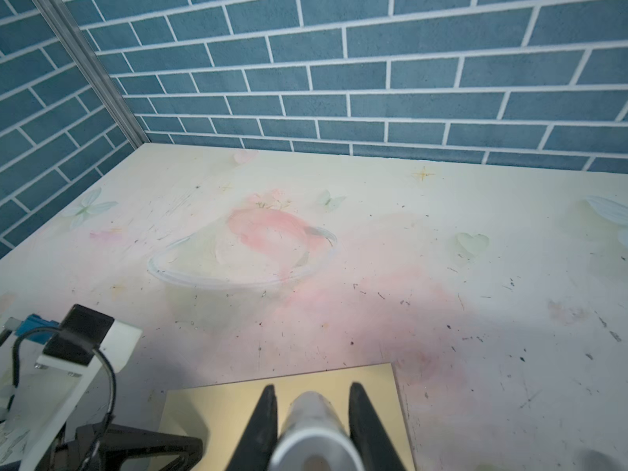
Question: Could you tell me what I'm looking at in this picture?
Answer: A gripper hovers over a pale yellow flat piece on a worn white surface with faded painted designs, in front of a blue brick-patterned wall.

Question: From the camera, how far is the spot at (220, 407)?
Answer: 24 centimeters

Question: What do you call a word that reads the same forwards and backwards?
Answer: It is called a palindrome.

Question: Pixel (195, 181) — depth?
Answer: 51 centimeters

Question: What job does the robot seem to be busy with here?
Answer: The gripper seems to be reaching over a pale yellow flat piece, perhaps to handle or place something there.

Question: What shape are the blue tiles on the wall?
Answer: They are rectangular, like bricks.

